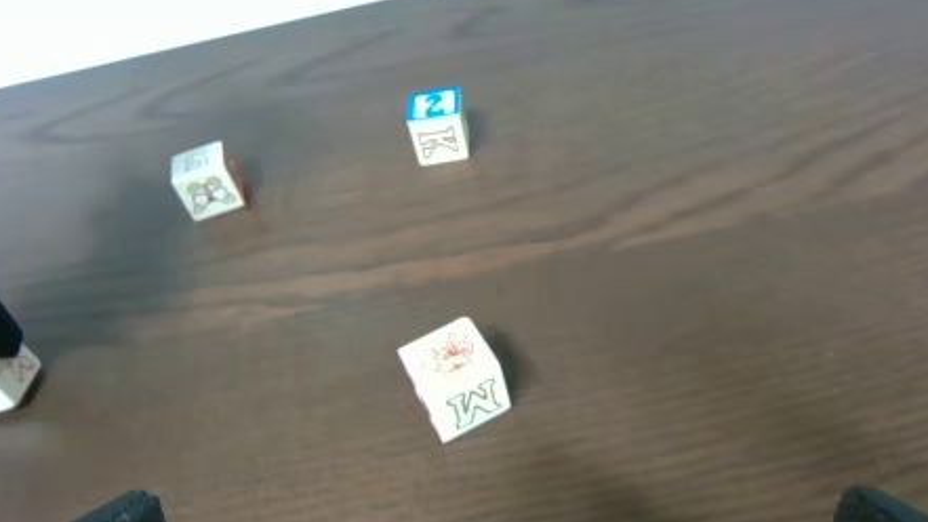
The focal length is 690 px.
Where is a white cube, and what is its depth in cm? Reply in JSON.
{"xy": [209, 184], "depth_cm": 37.6}
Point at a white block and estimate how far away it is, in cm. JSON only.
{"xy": [451, 363], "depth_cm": 25.5}
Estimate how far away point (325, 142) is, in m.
0.426
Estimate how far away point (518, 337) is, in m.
0.293
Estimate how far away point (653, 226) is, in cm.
32.5
